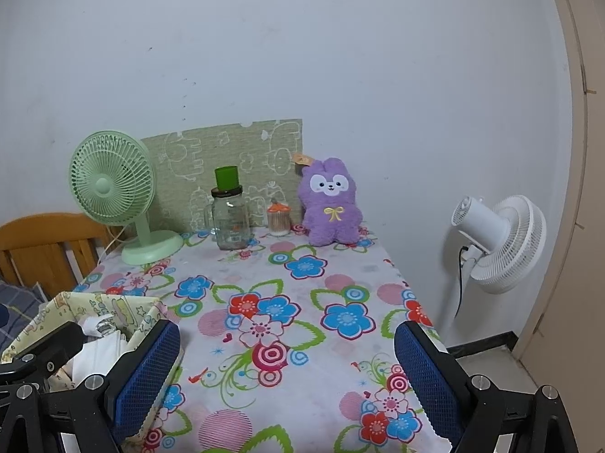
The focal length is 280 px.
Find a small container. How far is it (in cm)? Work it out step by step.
Location: (229, 208)
Endpoints: (220, 168), (231, 249)
Size in pixels = √((231 - 220)² + (249 - 168)²) = 82 px
Actual size ≈ 18.8 cm
Depth = focal length × actual size / size in pixels = 280 × 18.8 / 82 = 64.2 cm
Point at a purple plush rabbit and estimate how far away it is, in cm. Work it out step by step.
Location: (332, 218)
Endpoints: (304, 207), (355, 198)
Size in pixels = √((355 - 304)² + (207 - 198)²) = 52 px
Actual size ≈ 12.1 cm
Depth = focal length × actual size / size in pixels = 280 × 12.1 / 52 = 65.2 cm
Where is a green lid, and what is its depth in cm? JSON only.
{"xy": [226, 175], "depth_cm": 58.8}
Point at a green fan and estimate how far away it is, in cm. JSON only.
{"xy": [110, 169], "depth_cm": 47.0}
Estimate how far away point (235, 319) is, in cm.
42.0
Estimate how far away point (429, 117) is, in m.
0.645
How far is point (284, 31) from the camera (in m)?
0.554
